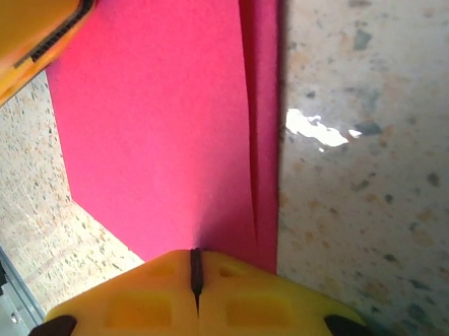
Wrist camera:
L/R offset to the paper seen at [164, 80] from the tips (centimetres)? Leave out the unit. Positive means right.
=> -0.8
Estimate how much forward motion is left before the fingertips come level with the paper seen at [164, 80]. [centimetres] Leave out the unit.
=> 0.8
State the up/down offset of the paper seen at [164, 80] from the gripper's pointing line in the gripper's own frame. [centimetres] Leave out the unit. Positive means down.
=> -4.5
